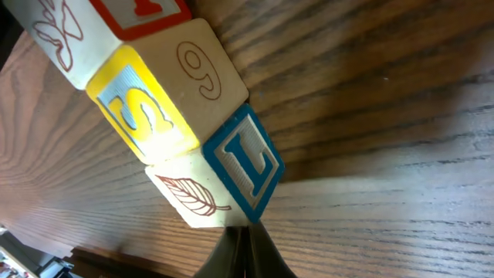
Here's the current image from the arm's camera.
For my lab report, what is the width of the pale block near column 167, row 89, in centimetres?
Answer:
About 2.9 cm across.
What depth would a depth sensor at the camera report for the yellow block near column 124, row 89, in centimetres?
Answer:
It's roughly 6.4 cm from the lens.
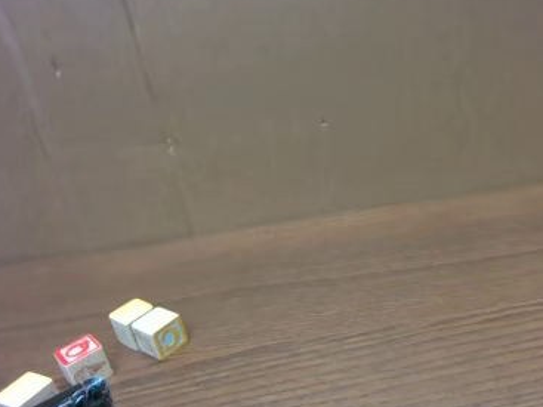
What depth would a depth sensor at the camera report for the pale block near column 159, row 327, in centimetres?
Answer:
It's roughly 40.2 cm from the lens.
